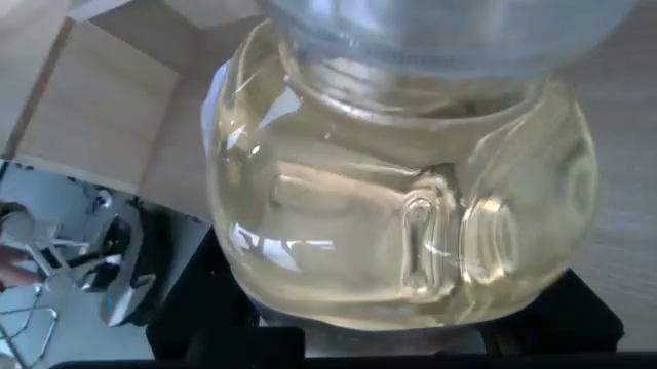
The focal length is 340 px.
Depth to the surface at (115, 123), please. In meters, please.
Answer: 0.801 m
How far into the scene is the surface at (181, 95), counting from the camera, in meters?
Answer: 0.833 m
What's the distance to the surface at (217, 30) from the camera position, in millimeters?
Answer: 801 mm
